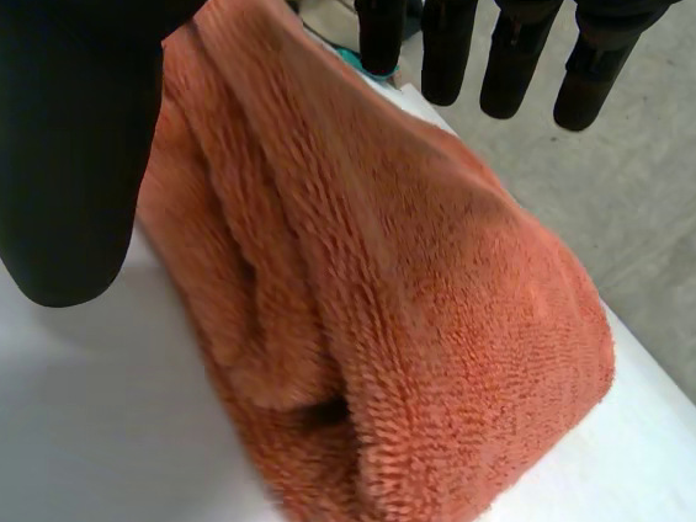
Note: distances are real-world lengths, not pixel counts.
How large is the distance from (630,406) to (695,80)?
1.569 feet

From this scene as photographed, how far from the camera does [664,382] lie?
522 millimetres

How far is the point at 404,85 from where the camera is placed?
0.641 m

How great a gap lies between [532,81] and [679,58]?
0.627 feet

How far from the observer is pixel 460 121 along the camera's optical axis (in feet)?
2.669

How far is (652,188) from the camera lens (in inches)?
24.08

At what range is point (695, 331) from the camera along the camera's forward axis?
0.562m

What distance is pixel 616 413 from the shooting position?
307 mm

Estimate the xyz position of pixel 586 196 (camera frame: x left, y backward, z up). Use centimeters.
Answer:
(-33.1, -66.3, 9.0)

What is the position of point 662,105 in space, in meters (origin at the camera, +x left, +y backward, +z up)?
(-0.408, -0.616, 0.202)

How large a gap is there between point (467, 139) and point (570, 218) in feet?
0.725

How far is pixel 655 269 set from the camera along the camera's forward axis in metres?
0.597

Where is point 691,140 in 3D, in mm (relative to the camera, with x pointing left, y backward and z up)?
(-427, -589, 149)

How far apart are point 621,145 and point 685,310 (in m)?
0.230

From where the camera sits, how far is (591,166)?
66.4 centimetres

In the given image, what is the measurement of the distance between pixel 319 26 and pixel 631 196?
0.449 metres

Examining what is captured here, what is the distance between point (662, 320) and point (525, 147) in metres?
0.311

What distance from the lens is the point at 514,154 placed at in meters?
0.742
